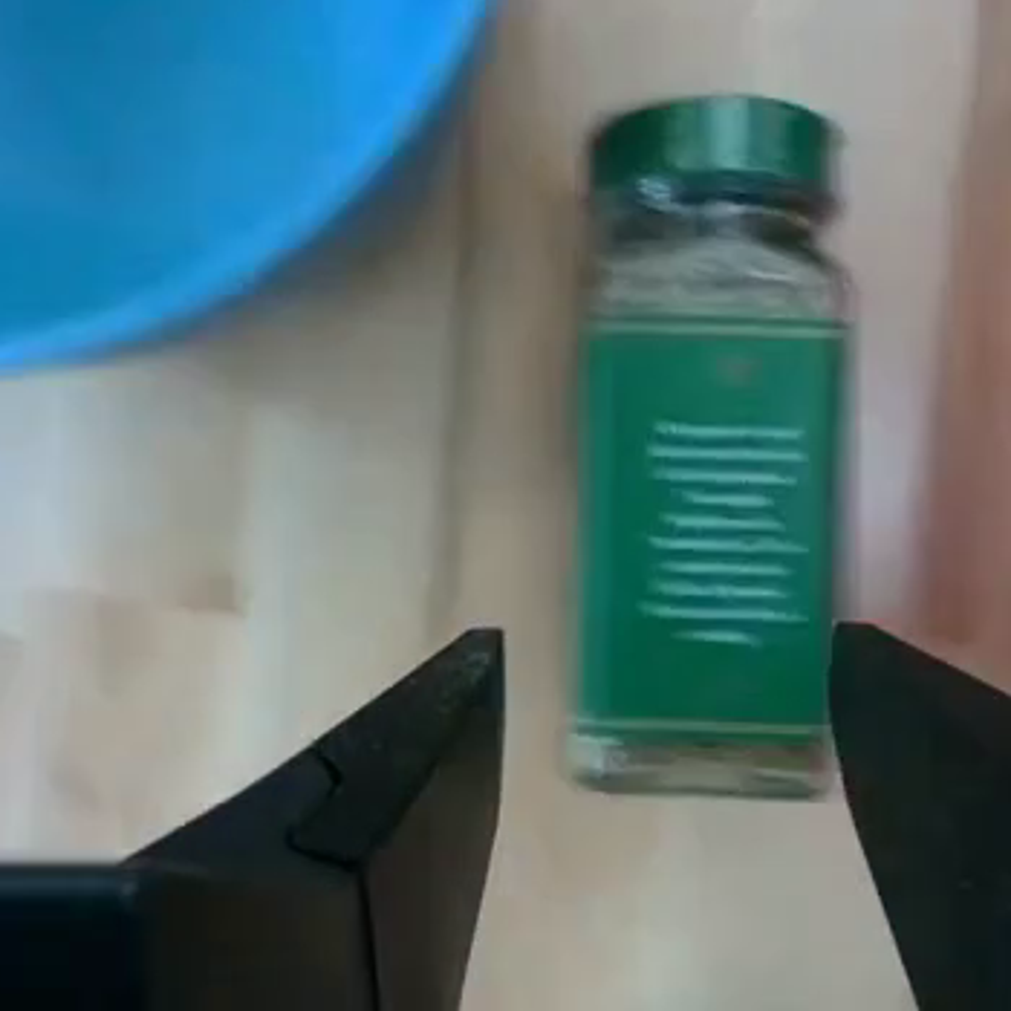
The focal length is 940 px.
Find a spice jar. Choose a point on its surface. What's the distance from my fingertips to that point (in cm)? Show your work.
Where the fingertips would meet: pixel (672, 664), depth ≈ 11.0 cm
Spice jar: pixel (709, 446), depth ≈ 13.7 cm
Ahead = object depth - fingertip depth = 13.7 - 11.0 = 2.7 cm
Right of the fingertips ≈ 0.8 cm
Down from the fingertips ≈ -2.7 cm
Straight-line distance = sqrt(ahead^2 + right^2 + down^2) = sqrt(2.7^2 + 0.8^2 + (-2.7)^2) = 3.9 cm
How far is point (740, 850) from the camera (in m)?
0.179
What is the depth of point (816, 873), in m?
0.178
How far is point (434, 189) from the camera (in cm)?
18.2
